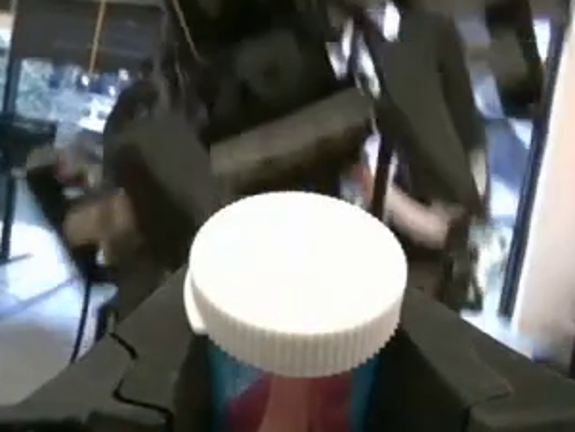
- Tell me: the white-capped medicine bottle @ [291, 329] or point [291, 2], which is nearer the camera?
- The closer one is the white-capped medicine bottle @ [291, 329].
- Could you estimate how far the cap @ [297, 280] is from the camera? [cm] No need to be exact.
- That's 8 centimetres.
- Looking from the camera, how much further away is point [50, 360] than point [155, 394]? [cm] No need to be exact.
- 305 centimetres.
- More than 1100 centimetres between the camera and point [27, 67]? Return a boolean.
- false
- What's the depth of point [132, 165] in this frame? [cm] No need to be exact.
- Roughly 19 centimetres from the viewpoint.
